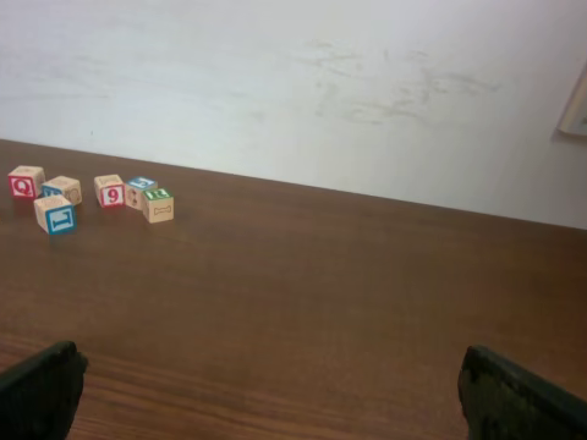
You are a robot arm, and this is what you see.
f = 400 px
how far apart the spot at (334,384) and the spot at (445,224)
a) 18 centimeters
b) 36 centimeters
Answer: b)
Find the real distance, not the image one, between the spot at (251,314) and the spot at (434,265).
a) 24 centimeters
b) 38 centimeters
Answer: a)
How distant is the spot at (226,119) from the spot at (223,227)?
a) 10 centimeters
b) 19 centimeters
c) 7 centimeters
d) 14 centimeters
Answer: b)
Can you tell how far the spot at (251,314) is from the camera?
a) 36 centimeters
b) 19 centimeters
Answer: a)
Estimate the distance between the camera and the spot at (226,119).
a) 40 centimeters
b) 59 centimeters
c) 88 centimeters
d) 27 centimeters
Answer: b)
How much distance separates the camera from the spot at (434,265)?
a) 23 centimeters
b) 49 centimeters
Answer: b)
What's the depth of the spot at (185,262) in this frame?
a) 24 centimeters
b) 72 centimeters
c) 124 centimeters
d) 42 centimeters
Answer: d)
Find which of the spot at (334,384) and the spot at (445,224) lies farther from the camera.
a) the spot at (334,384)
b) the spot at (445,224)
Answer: b)
